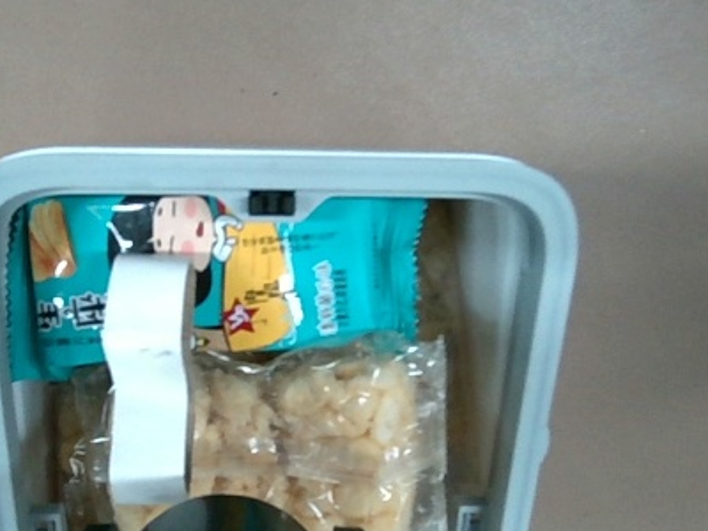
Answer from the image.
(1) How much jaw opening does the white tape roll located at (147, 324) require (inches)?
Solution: 0.7 inches.
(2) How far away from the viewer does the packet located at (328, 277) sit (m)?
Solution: 0.173 metres.
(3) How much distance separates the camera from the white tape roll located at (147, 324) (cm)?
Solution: 16.2 centimetres.
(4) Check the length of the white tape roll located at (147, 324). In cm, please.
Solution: 5.9 centimetres.
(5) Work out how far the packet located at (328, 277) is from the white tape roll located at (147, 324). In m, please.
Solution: 0.047 metres.
